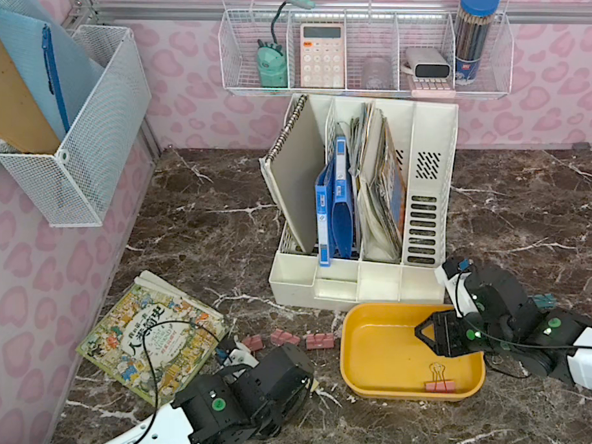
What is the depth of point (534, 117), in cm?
120.5
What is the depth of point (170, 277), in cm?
100.3
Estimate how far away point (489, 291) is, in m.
0.64
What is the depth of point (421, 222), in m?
1.09
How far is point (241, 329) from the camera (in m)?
0.93
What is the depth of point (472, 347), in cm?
71.5
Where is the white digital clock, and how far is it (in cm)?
(426, 66), 88.6 cm
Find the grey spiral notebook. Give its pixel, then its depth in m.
(291, 162), 0.830 m
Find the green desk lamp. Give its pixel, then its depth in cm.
(272, 62), 92.4 cm
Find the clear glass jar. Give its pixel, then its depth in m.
(376, 72), 0.972 m
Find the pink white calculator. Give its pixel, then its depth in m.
(321, 54), 0.968 m
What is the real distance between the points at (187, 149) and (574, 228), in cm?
95.1
